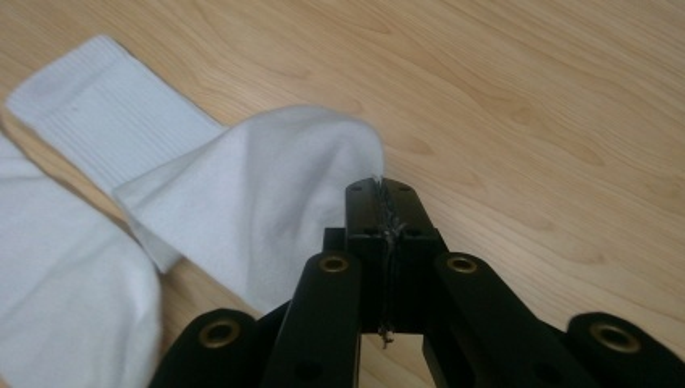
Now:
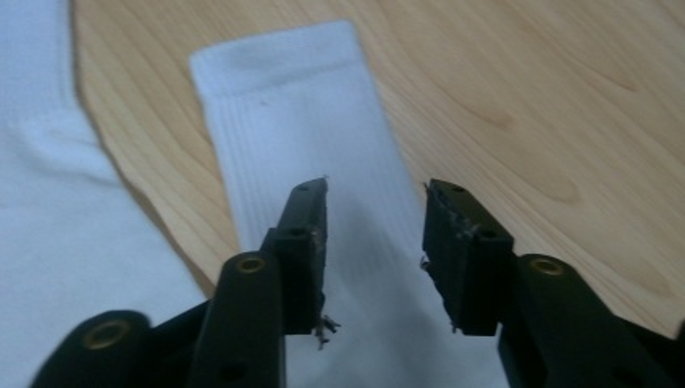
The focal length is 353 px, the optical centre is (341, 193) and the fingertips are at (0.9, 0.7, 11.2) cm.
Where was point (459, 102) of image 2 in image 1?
[272, 70]
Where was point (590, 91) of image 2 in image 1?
[361, 41]
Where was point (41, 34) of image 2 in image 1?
out of view
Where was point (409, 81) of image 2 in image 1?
[234, 64]
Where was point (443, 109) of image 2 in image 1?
[262, 76]
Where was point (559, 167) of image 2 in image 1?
[348, 94]
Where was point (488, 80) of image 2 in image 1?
[290, 50]
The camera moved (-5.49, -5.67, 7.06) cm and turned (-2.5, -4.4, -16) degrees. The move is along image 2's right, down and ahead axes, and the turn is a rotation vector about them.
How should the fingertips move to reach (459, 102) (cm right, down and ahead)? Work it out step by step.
Match in image 1: (272, 70)
Lens distortion: small
Without the rotation = (272, 70) rotated by (2.5, 4.4, 16) degrees = (337, 43)
Disparity in x = 337 − 459 = -122 px
Pixels from centre = 337 − 341 = -4 px
Depth = (focal length × move right − pixels from centre × move ahead) / disparity = (353 × (-5.49) − (-4) × 7.06) / (-122) = (-1937.97 − (-28.24)) / (-122) = -1909.73 / (-122) = 15.7 cm
Right of the camera = (x − centre x) × depth / focal length = (459 − 341) × 15.7 / 353 = 5.2 cm
Down from the camera = (y − centre y) × depth / focal length = (102 − 193) × 15.7 / 353 = -4.0 cm
From the fingertips = (right, down, depth) − fingertips = (5.2, -4.0, 15.7) − (0.9, 0.7, 11.2) = (4.3, -4.7, 4.5) cm
If I closed now, would that point be between the fingertips? no
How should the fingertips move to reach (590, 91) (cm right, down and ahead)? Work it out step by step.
Match in image 1: (361, 41)
Lens distortion: small
Without the rotation = (361, 41) rotated by (2.5, 4.4, 16) degrees = (433, 36)
Disparity in x = 433 − 590 = -157 px
Pixels from centre = 433 − 341 = 92 px
Depth = (focal length × move right − pixels from centre × move ahead) / disparity = (353 × (-5.49) − 92 × 7.06) / (-157) = (-1937.97 − 649.52) / (-157) = -2587.49 / (-157) = 16.5 cm
Right of the camera ≈ 11.8 cm
Down from the camera ≈ -4.8 cm
From the fingertips = (right, down, depth) − fingertips = (11.8, -4.8, 16.5) − (0.9, 0.7, 11.2) = (10.9, -5.5, 5.3) cm
If I closed now, would that point be between the fingertips? no
